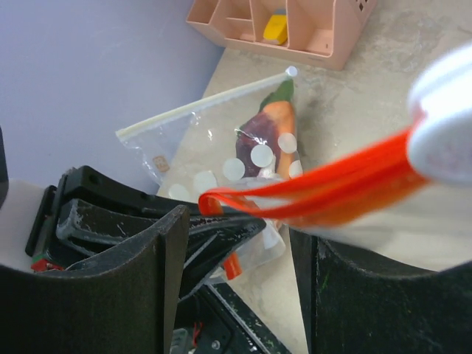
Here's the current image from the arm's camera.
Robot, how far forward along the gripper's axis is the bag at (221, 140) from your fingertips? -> 205mm
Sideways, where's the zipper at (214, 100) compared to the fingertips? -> left: 33mm
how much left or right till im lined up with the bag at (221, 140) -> left: 25mm
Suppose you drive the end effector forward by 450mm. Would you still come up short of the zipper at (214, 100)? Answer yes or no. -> no
